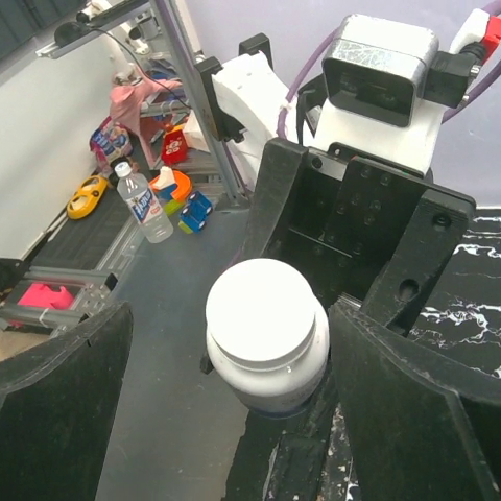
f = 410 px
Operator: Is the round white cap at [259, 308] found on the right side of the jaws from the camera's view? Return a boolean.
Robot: true
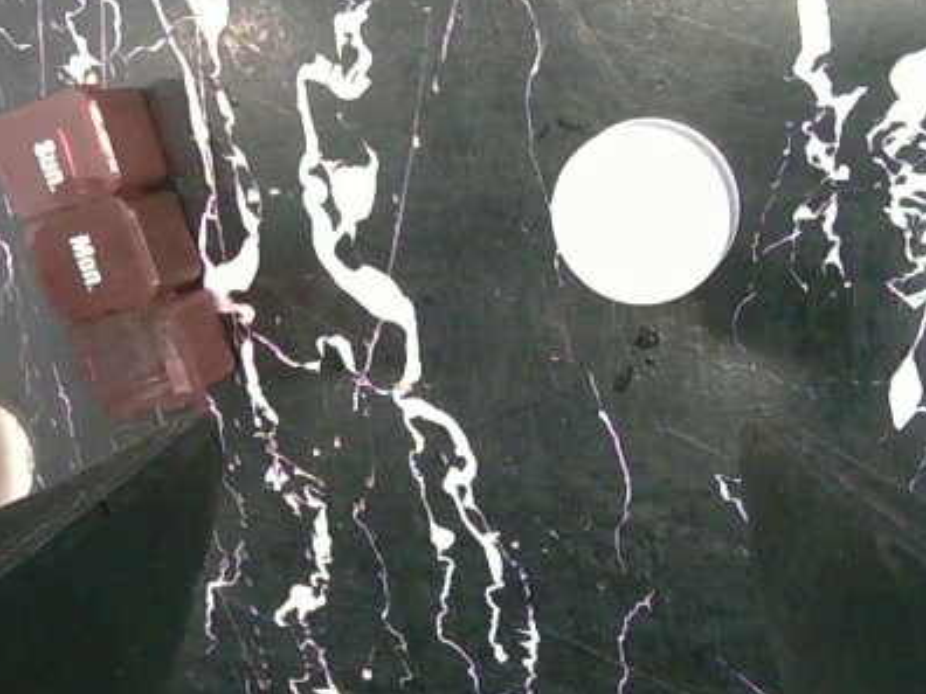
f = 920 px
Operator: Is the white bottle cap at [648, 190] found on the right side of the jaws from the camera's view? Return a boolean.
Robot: true
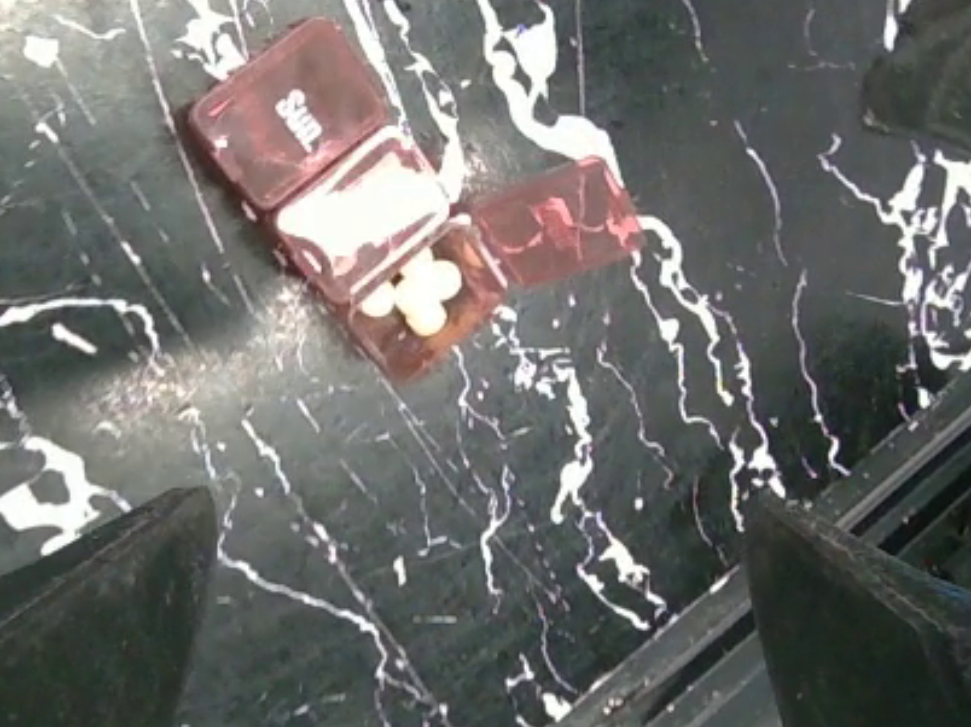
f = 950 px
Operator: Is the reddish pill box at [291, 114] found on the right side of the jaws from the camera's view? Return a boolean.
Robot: false
